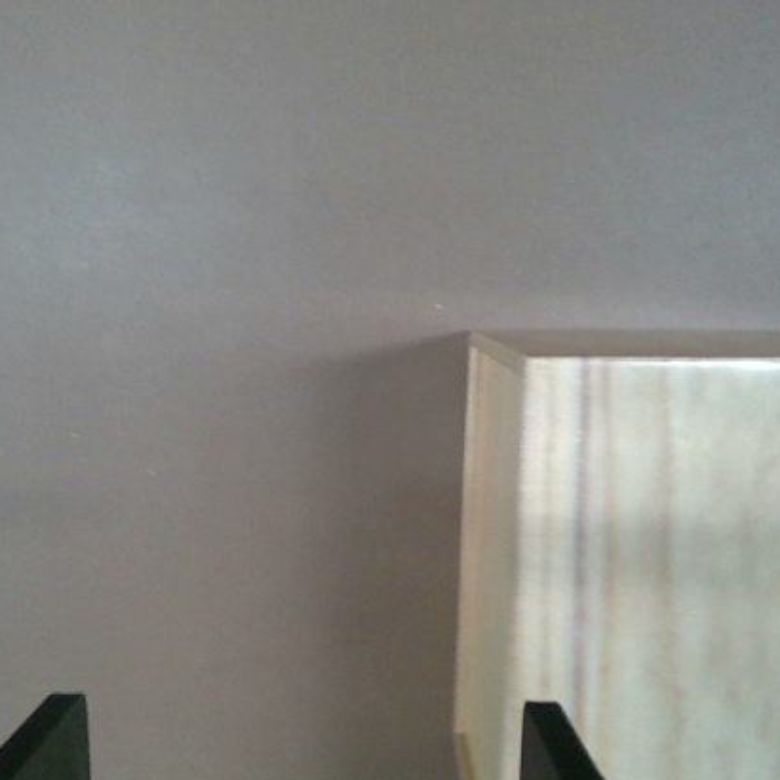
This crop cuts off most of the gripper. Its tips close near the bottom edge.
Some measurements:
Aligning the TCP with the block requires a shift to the right.
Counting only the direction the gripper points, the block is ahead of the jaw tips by 206 millimetres.
